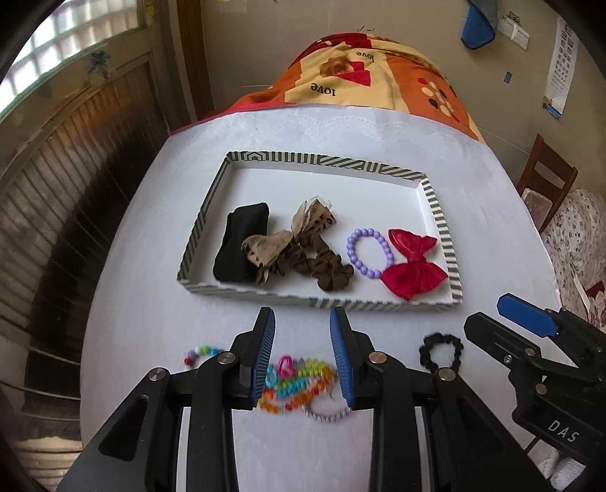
How far does the camera sit from the spot at pixel [211, 320]?
[A] 9 inches [B] 15 inches [C] 6 inches [D] 4 inches
=> [A] 9 inches
Can you tell if the spot at pixel [426, 147] is more than 30 inches away from the camera?
[A] Yes [B] No
=> [B] No
Find the distance between the spot at pixel [211, 320] and the spot at pixel [366, 158].
[A] 7 inches [B] 24 inches [C] 44 inches [D] 13 inches
=> [D] 13 inches
ok so the spot at pixel [500, 228] and the spot at pixel [328, 358], which one is further away from the camera in this shot
[A] the spot at pixel [500, 228] [B] the spot at pixel [328, 358]
=> [A] the spot at pixel [500, 228]
I want to know how far the spot at pixel [366, 158] is from the camera.
[A] 9 inches [B] 6 inches [C] 14 inches
=> [C] 14 inches
camera to the spot at pixel [344, 82] distance pls
[A] 22 inches [B] 11 inches [C] 16 inches [D] 8 inches
=> [C] 16 inches
The spot at pixel [175, 139]: less than 7 inches from camera?
[A] No [B] Yes
=> [A] No
